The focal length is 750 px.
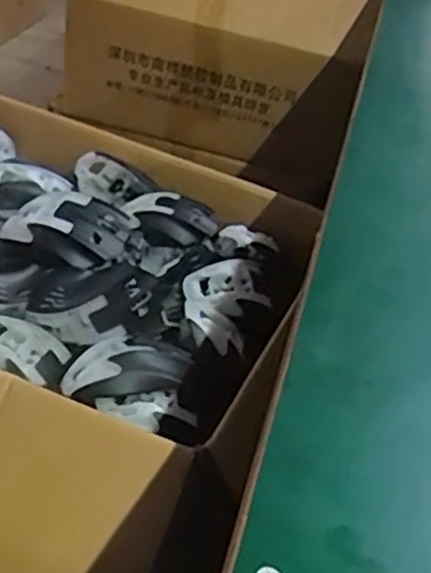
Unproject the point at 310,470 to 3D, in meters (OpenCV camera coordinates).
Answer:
(0.044, 0.084, 0.345)

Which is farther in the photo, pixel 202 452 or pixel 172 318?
pixel 172 318

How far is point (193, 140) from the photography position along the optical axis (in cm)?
126.5

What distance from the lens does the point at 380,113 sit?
27.15 inches

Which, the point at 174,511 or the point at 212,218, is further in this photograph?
the point at 212,218

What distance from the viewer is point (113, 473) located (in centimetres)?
49.7

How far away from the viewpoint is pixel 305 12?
3.957 ft

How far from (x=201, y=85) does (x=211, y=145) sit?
10.9 centimetres

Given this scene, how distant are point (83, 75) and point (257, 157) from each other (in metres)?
0.311

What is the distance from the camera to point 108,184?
32.41 inches

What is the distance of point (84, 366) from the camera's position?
610 mm

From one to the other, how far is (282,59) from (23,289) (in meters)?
0.649

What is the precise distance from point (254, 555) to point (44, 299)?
373mm

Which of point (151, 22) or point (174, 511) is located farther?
point (151, 22)

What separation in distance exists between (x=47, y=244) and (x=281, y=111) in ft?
2.087

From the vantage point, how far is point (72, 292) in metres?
0.623

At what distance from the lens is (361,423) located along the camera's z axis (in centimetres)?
37.1

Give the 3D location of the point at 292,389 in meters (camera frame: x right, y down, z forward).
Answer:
(0.039, 0.053, 0.385)

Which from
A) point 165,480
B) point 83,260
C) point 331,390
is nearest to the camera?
point 331,390

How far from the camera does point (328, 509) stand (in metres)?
0.327

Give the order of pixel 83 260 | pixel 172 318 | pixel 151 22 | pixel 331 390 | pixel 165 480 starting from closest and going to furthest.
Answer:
pixel 331 390, pixel 165 480, pixel 83 260, pixel 172 318, pixel 151 22

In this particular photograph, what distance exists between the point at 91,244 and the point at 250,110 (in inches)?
24.10

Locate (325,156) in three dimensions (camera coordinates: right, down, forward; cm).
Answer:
(15.7, -18.6, 107.9)
